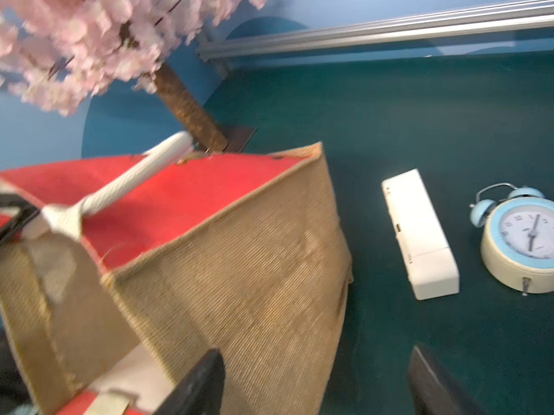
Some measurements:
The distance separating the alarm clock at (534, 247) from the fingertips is 0.30 metres.
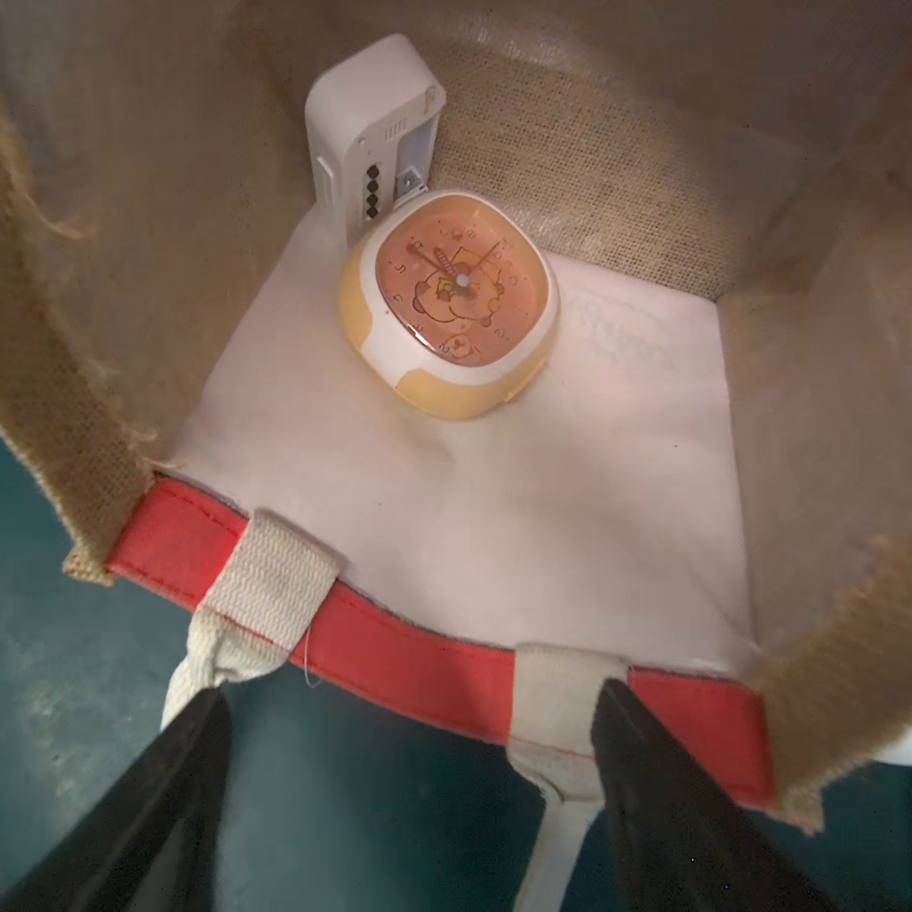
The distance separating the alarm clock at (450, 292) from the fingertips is 0.15 metres.
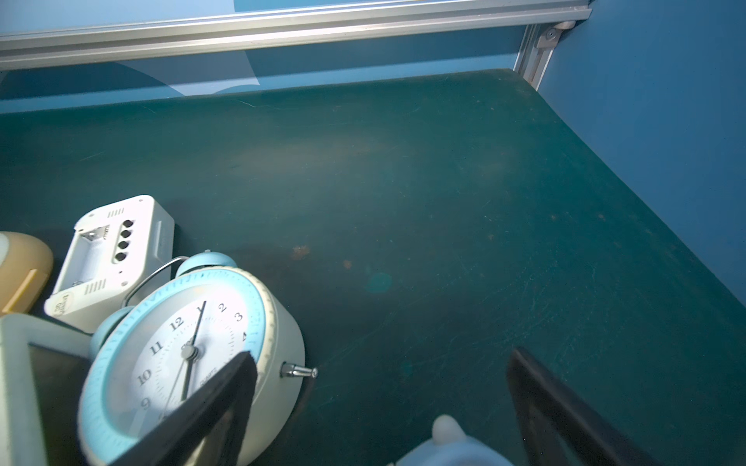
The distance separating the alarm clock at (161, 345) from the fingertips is 0.11 metres.
